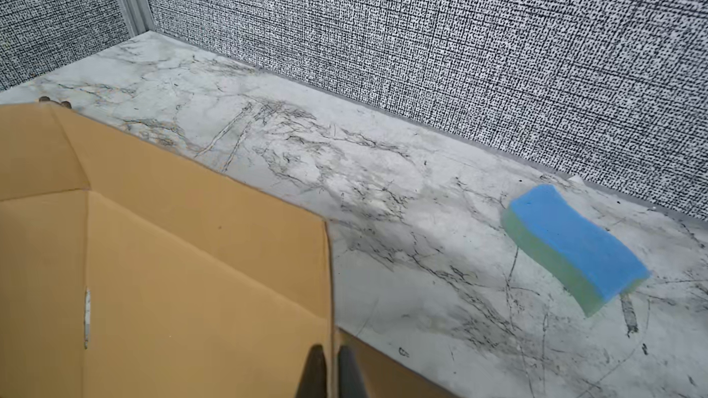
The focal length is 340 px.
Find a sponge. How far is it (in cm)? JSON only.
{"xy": [598, 269], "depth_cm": 28.9}
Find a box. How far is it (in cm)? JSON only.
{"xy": [102, 294], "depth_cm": 19.5}
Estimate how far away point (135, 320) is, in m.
0.184
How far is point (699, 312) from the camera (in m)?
0.298
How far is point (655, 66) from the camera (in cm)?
35.2
